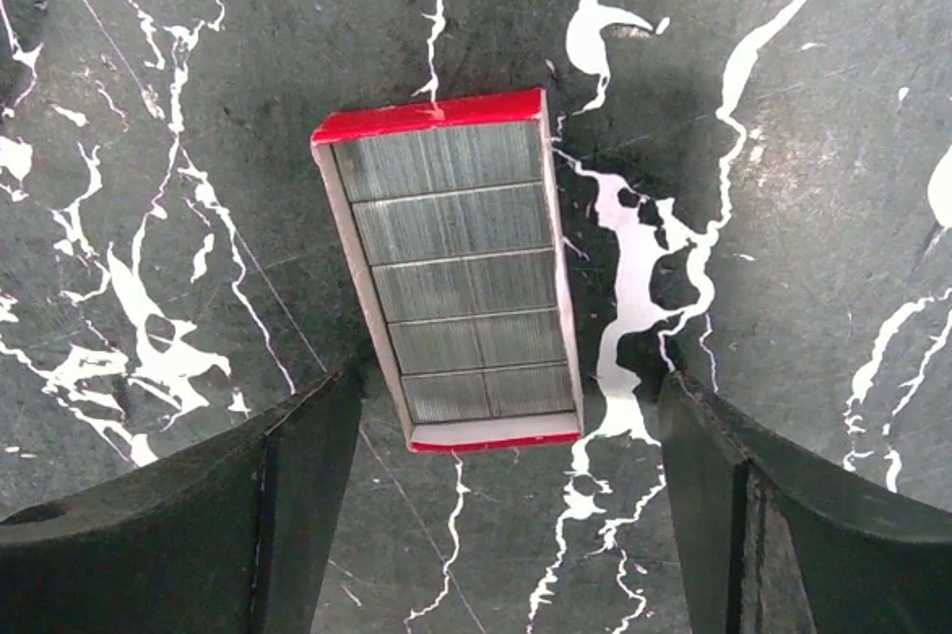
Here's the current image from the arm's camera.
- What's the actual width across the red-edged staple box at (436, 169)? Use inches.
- Approximately 1.5in.
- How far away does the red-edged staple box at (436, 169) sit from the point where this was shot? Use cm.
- Approximately 11.7cm.
